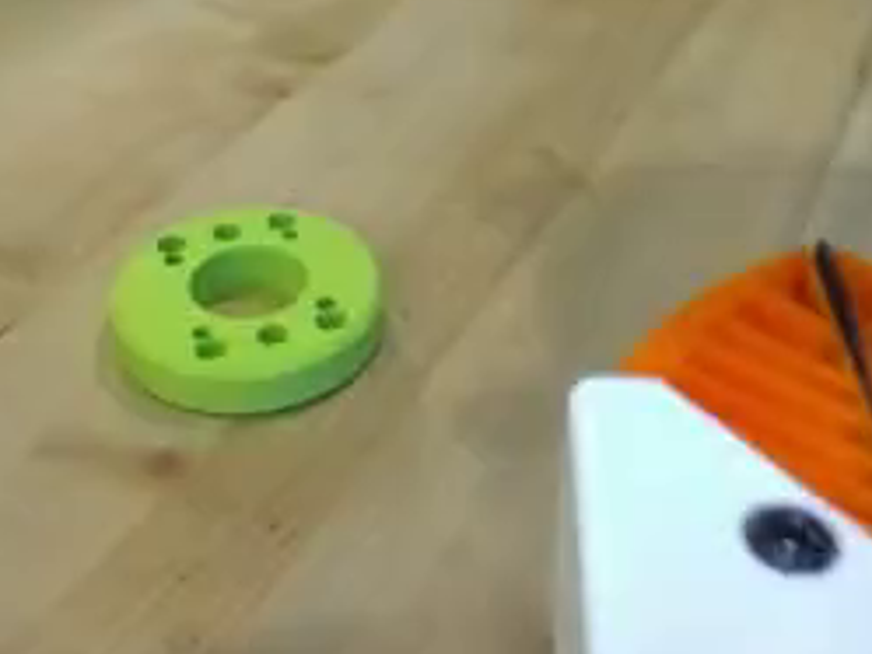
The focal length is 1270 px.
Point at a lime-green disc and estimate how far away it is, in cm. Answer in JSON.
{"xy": [246, 302], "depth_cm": 43.2}
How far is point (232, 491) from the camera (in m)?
0.371
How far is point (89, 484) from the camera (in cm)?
37.1
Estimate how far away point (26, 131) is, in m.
0.524
